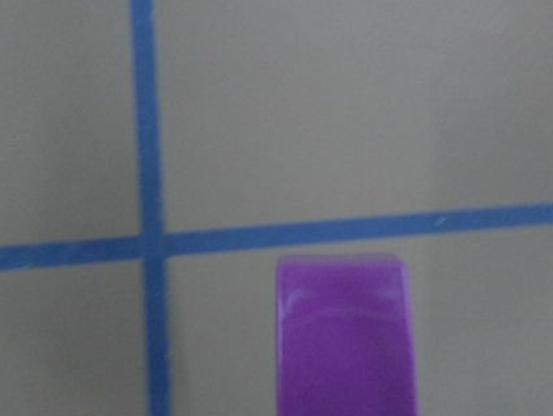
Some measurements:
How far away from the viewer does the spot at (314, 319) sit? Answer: Around 0.131 metres
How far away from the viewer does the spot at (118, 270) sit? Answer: Around 0.260 metres
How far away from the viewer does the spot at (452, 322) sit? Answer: Around 0.274 metres
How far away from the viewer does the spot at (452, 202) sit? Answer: Around 0.282 metres
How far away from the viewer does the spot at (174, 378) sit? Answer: Around 0.257 metres
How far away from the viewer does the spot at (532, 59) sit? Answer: Around 0.297 metres
